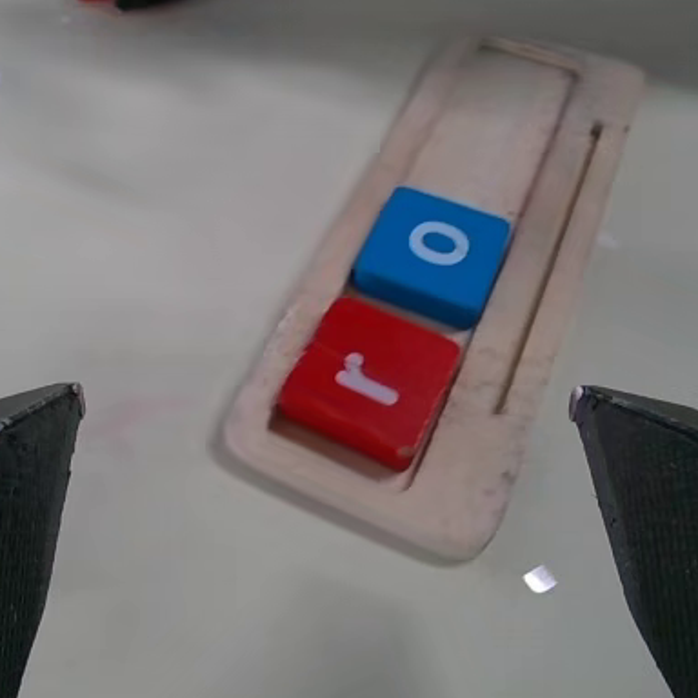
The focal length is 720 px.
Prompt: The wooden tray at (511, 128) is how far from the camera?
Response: Roughly 20.1 cm from the viewpoint.

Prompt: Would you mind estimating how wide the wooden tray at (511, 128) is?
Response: About 6.1 cm across.

